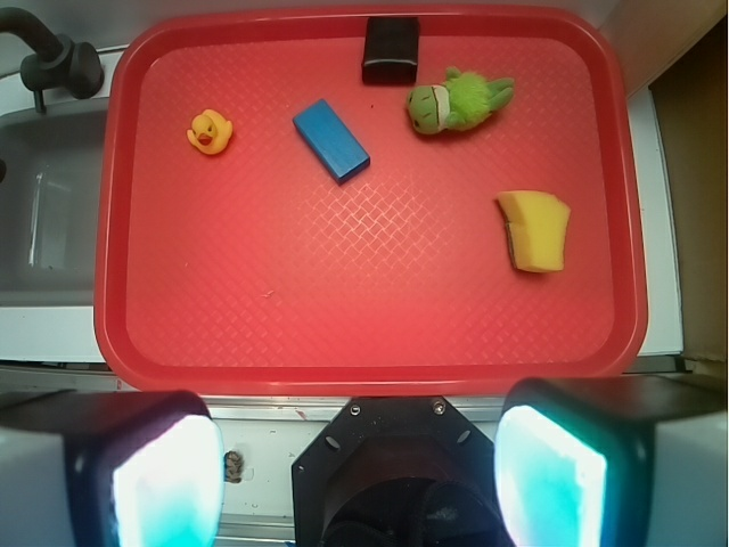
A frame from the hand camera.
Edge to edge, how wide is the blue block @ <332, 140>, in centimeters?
~3.1 cm.

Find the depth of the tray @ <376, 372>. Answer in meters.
~0.275 m.

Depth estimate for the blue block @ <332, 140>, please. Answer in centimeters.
~28.5 cm.

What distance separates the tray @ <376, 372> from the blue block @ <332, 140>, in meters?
~0.177 m.

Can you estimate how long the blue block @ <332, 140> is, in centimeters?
~6.5 cm.

